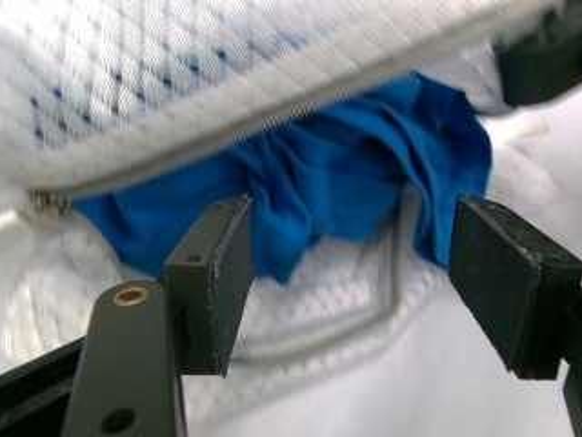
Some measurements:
Query: Tell me the distance from the viewpoint to the point at <246, 352>. In cm, please.
Result: 14.9 cm
Query: Depth reading at the point at <342, 250>? In cm, please.
Result: 17.7 cm
Query: Depth of the point at <335, 64> from the viewer? In cm, please.
Result: 9.0 cm
Query: In terms of distance to the camera, which is greater: the point at <260, 82> or the point at <537, 401>?
Result: the point at <537, 401>
